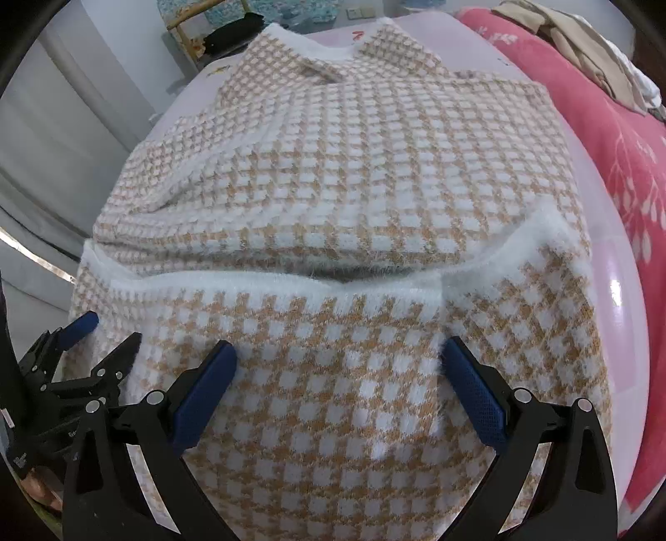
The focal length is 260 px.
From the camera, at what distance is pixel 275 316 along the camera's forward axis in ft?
0.354

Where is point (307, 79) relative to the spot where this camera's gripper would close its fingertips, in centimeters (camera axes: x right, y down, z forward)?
(-3.0, -21.0, 5.0)

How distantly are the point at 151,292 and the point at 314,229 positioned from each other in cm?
10.6

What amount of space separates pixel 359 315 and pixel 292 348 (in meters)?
0.032

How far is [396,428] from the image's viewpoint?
89 mm

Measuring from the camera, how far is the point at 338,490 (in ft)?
0.264

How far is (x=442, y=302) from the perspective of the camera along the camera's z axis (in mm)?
103

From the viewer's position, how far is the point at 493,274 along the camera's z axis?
9.6 cm

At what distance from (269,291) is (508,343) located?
108mm

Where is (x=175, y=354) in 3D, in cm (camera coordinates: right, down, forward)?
(-8.5, 4.2, 10.8)

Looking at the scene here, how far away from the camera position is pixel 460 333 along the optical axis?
0.101m

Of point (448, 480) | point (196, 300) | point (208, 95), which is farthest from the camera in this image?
point (208, 95)

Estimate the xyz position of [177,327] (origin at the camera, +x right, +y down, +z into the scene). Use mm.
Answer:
(-85, 28, 112)

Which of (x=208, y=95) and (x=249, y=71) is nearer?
(x=249, y=71)

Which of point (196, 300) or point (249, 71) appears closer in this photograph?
point (196, 300)

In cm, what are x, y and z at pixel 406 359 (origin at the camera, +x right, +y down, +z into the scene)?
(2.7, 3.5, 9.8)

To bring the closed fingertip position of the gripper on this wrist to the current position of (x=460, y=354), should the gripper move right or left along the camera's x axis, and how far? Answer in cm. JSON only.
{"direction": "right", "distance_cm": 4.6}

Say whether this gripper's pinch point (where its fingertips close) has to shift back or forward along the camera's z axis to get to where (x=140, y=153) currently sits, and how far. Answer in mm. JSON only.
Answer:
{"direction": "forward", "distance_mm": 43}

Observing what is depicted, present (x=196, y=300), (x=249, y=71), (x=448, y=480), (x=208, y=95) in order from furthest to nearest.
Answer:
(x=208, y=95), (x=249, y=71), (x=196, y=300), (x=448, y=480)

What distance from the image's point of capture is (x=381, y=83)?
14.2 cm

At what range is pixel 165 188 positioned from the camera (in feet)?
0.482

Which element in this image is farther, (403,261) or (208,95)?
(208,95)

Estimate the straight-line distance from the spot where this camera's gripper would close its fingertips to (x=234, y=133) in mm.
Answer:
157

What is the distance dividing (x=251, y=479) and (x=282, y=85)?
28.7cm

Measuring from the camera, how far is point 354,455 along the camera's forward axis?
8.6cm

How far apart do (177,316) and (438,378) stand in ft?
0.424

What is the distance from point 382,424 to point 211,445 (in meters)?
0.082
